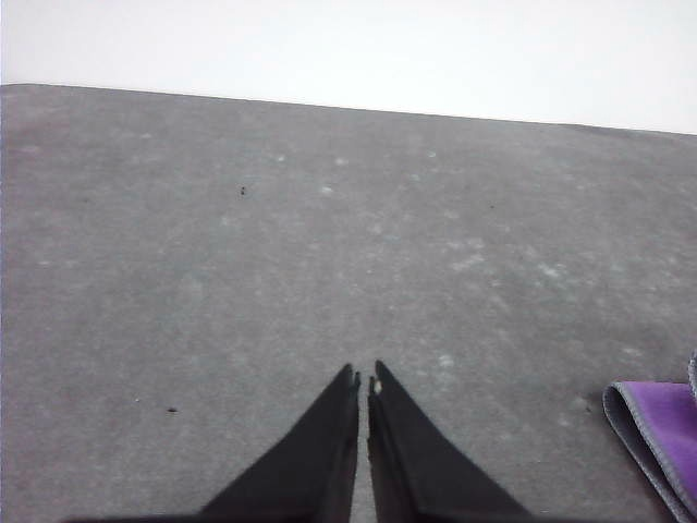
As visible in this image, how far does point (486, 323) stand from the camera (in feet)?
1.098

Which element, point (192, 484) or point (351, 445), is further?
point (192, 484)

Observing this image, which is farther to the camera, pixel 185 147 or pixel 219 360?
pixel 185 147

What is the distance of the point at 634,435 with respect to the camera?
25.7 cm

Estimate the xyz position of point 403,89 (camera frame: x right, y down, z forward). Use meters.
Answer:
(0.059, -0.246, 0.715)

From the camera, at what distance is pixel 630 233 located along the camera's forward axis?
0.471 meters

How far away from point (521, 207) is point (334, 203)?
188mm

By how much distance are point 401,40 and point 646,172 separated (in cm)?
36.0

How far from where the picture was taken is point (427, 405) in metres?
0.268

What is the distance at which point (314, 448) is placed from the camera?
0.282ft

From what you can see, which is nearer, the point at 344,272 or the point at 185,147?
the point at 344,272

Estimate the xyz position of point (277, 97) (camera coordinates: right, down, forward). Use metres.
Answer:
(-0.121, -0.232, 0.704)

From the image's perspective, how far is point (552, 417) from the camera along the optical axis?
271mm

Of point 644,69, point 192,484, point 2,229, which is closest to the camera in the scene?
point 192,484

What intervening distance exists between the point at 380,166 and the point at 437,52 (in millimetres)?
247

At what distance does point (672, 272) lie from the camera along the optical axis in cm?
41.7

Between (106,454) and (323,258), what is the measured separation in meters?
0.199

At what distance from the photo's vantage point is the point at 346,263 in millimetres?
379

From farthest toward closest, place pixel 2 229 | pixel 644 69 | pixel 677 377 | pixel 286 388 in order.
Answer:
pixel 644 69 → pixel 2 229 → pixel 677 377 → pixel 286 388

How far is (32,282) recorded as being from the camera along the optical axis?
319mm

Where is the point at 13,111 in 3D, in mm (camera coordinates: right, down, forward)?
(-399, -171, 567)

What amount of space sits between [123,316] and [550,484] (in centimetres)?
25.3

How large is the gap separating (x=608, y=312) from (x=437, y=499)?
33.3 centimetres
